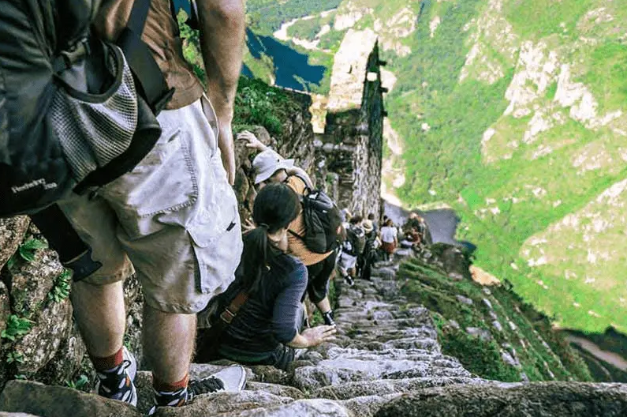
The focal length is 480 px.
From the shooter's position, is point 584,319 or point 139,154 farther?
point 584,319

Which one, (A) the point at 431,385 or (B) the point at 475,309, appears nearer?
(A) the point at 431,385

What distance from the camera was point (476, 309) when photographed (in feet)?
34.9

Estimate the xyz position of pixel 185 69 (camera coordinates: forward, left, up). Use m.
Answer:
(1.64, 0.43, 0.47)

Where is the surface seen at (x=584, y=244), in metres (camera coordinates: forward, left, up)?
(62.55, -36.14, -4.82)

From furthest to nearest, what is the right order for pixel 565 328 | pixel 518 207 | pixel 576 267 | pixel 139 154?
pixel 518 207 > pixel 576 267 > pixel 565 328 > pixel 139 154

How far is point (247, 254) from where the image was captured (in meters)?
3.12

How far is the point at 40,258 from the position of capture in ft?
7.53

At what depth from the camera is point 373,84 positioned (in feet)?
50.2

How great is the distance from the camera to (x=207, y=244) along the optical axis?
1712mm

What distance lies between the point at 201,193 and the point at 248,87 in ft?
17.2

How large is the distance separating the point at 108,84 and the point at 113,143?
158 millimetres

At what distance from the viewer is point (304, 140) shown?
24.8 ft

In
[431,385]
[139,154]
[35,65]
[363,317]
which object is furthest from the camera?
[363,317]

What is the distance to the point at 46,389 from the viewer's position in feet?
5.71

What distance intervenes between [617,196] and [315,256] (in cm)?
7340

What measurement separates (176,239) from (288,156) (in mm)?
5021

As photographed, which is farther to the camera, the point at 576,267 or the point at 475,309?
the point at 576,267

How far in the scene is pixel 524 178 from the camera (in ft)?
249

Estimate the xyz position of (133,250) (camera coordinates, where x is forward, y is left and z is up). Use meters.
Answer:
(1.73, 0.65, -0.15)

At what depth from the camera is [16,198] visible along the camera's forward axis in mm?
1171

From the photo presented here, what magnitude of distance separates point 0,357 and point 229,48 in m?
1.57

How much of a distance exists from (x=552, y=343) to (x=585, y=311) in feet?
159
